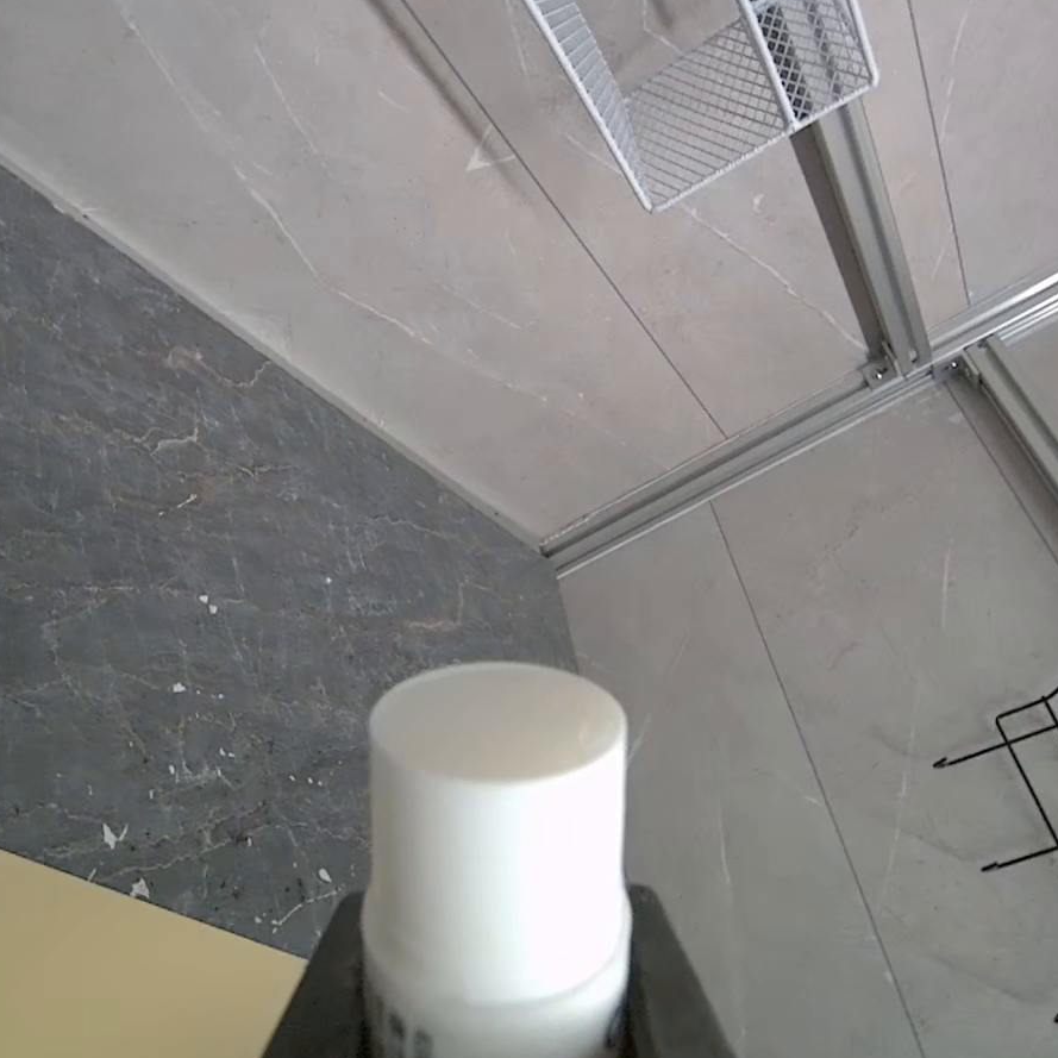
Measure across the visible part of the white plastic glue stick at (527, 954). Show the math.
True size ≈ 2.3 cm
Edge pixels: (364, 954), (627, 954)
Size in the image = 627 - 364 = 263 px
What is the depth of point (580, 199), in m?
0.585
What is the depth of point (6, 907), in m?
0.290
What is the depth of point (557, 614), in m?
0.846
